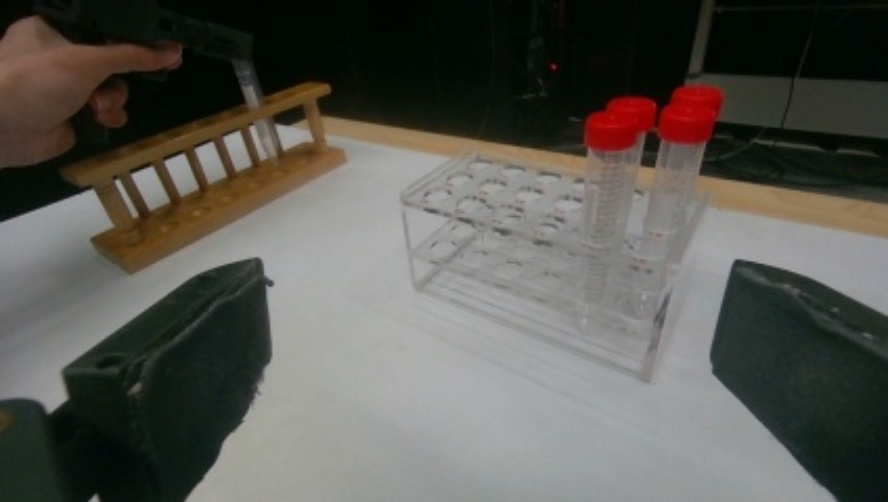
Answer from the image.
I want a half-size crop that excludes the red cap near (x=612, y=130). Which half do I discard, right or left?
right
Suppose the wooden rack near (x=149, y=235) gets bumped rightward in the photo. Does that move it toward the centre?
yes
With pixel columns counted from the left edge, is the centre column minus the wooden rack near (x=149, y=235)'s column negative or positive?
positive
